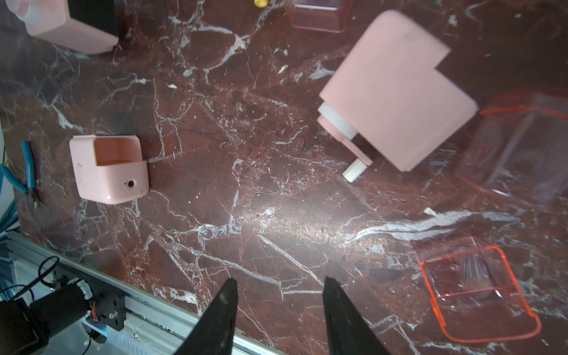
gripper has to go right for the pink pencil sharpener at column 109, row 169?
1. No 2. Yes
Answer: 1
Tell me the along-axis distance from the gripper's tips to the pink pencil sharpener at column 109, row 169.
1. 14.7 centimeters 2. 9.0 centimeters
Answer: 1
